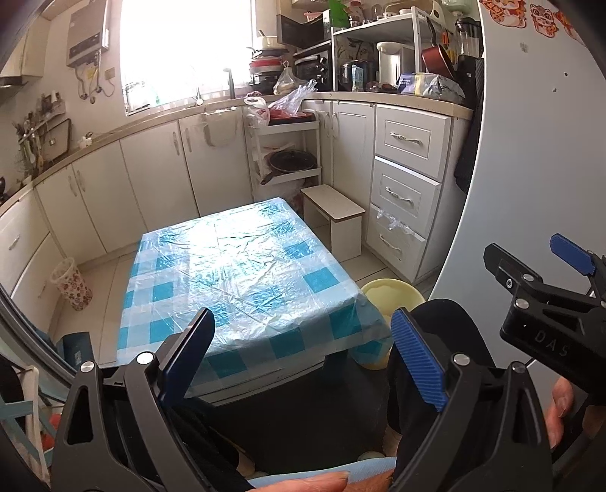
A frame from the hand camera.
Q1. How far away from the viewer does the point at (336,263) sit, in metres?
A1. Approx. 0.498m.

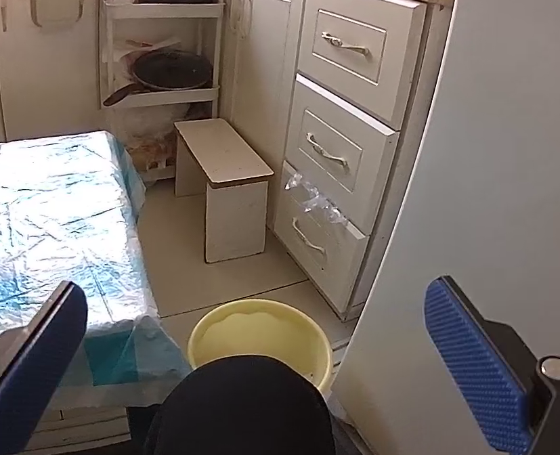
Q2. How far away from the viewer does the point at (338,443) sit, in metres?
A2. Approx. 0.738m.

